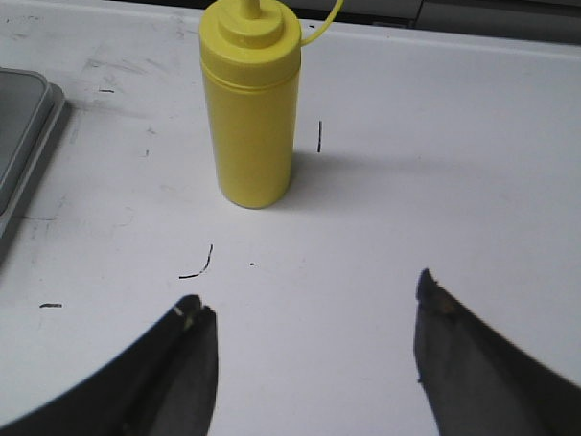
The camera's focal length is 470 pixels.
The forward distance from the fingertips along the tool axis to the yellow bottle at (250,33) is 181 mm.
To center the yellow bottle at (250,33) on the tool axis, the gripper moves 34 mm to the left and 64 mm up.
